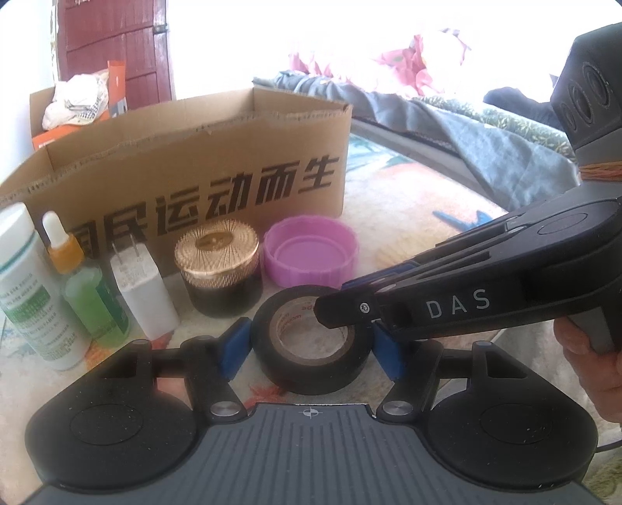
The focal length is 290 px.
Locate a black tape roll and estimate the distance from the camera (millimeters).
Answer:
(311, 373), 133 millimeters

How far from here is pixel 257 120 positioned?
7.10 inches

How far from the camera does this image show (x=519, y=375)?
65 millimetres

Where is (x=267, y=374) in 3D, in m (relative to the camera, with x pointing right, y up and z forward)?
(-0.023, -0.061, 0.140)

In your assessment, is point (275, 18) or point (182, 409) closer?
point (182, 409)

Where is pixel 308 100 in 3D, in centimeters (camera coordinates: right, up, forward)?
(-0.4, 15.3, 25.8)

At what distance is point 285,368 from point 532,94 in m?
0.987

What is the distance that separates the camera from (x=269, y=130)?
0.622 ft

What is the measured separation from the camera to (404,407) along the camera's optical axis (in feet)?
0.197

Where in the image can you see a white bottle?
(27,295)

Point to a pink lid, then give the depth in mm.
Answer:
[311,252], 234 mm

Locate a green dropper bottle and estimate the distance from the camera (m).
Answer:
(89, 299), 0.134 m

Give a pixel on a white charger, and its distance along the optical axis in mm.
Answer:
(142, 295), 147 mm

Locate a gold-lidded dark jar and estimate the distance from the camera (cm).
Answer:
[215,249], 17.3 cm

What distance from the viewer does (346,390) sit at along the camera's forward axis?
14.8 cm

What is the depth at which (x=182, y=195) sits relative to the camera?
0.601ft

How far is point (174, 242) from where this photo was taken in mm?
200

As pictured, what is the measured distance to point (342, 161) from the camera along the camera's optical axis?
244 millimetres

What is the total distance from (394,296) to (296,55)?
1204 mm

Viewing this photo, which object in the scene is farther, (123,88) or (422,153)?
(123,88)

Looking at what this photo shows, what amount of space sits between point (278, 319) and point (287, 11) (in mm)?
2293

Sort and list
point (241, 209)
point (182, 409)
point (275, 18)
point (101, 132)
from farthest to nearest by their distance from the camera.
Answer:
point (275, 18), point (101, 132), point (241, 209), point (182, 409)

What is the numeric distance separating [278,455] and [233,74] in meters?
2.182
